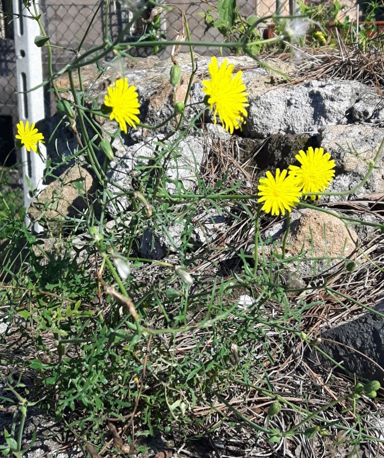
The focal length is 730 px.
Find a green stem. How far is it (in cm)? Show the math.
Pixel: (256, 238)
Endpoints: (254, 276), (258, 204)
Span in the image = √((258 - 254)² + (276 - 204)²) = 72 px
Actual span ≈ 6.0 cm
Depth = focal length · actual span / span in the image = 730 · 6.0 / 72 = 60.8 cm
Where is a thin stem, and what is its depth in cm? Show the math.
Pixel: (286, 235)
Endpoints: (282, 258), (289, 212)
Span in the image = √((289 - 282)² + (258 - 212)²) = 47 px
Actual span ≈ 4.0 cm
Depth = focal length · actual span / span in the image = 730 · 4.0 / 47 = 62.1 cm
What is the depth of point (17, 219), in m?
0.71
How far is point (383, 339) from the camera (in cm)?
74.3
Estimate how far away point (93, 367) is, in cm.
63.9
